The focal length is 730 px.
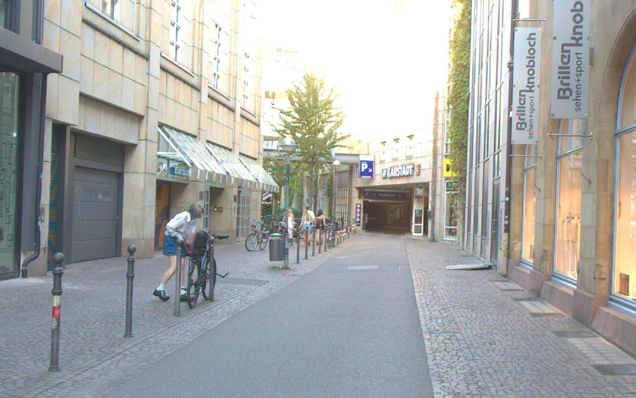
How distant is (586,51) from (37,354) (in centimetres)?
794

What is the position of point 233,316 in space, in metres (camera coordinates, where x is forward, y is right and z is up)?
(10.76, -1.24, -1.65)

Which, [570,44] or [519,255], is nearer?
[570,44]

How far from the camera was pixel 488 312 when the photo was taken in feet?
36.8

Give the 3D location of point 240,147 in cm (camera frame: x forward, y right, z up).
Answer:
(3240, -342, 216)

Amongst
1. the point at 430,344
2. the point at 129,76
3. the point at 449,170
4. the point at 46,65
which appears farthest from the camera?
the point at 449,170

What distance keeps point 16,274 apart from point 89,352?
697 cm

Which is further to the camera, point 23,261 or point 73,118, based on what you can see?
point 73,118

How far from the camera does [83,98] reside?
17.4 meters

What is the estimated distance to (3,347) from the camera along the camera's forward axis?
25.8 ft

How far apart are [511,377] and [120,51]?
14974mm

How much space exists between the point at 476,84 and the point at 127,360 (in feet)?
73.1

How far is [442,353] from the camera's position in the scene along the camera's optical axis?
7.95 m

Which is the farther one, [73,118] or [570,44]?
[73,118]

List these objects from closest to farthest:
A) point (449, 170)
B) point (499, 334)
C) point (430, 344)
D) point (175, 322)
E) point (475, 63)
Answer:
point (430, 344), point (499, 334), point (175, 322), point (475, 63), point (449, 170)

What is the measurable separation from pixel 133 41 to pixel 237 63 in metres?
11.7

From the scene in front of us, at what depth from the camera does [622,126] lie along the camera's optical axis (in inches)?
379

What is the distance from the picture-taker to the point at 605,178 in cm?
969

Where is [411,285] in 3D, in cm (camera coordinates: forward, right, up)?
(1526, 196, -173)

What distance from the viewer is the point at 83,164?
60.9 feet

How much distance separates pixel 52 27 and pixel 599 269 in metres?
11.6

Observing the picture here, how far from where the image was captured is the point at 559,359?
7.61 meters

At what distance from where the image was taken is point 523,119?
555 inches
